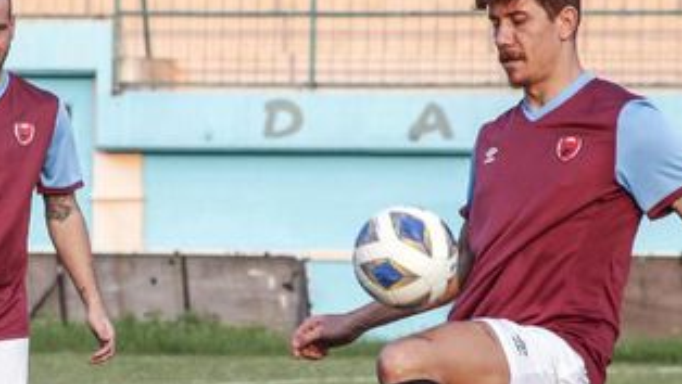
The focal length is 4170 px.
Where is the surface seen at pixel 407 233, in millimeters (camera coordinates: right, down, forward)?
(183, 114, 11546)

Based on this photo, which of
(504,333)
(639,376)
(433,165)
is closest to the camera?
(504,333)

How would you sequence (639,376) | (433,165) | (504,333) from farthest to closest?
1. (433,165)
2. (639,376)
3. (504,333)

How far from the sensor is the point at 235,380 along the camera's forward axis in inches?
1380

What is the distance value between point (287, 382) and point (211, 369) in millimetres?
2522

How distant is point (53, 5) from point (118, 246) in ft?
12.8

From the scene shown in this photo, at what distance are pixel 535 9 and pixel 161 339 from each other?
3085 cm

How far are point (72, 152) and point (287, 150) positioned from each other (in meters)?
34.8

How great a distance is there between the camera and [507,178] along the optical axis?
10996 mm

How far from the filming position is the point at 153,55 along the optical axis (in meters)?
49.5

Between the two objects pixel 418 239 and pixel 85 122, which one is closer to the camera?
pixel 418 239

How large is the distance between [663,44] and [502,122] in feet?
122

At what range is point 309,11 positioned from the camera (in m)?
48.4

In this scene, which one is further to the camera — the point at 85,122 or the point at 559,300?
the point at 85,122

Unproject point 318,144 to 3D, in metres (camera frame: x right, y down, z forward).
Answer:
(-0.26, -0.55, 47.67)

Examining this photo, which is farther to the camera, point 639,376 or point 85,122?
point 85,122

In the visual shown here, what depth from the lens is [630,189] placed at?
10854 mm

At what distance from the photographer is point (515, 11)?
35.7 feet

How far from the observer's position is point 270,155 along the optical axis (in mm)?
48217

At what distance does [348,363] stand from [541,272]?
29.5 m

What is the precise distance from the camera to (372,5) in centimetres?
5005

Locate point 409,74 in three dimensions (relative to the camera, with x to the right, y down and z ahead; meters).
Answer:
(0.80, -1.38, 49.00)

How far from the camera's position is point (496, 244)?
1088 cm
